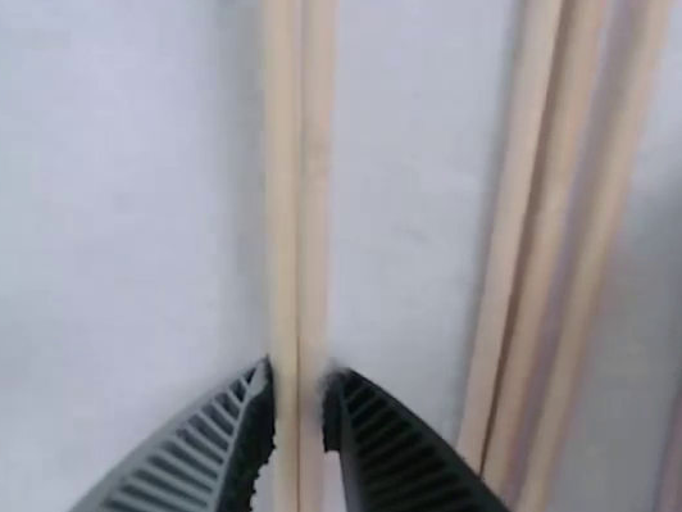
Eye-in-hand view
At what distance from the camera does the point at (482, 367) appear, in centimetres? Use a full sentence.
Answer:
The z-distance from the camera to the point at (482, 367) is 13.5 centimetres.
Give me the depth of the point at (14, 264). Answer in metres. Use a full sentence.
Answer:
The z-distance from the camera to the point at (14, 264) is 0.131 metres.
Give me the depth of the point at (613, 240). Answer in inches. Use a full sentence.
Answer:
The point at (613, 240) lies at roughly 5.1 inches from the camera.
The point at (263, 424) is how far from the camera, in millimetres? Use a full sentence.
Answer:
Along the camera's viewing axis, the point at (263, 424) is 114 millimetres out.
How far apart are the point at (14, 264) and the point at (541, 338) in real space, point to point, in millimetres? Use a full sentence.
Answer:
The segment joining the point at (14, 264) and the point at (541, 338) has a length of 122 millimetres.
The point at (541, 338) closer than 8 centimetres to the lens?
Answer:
No
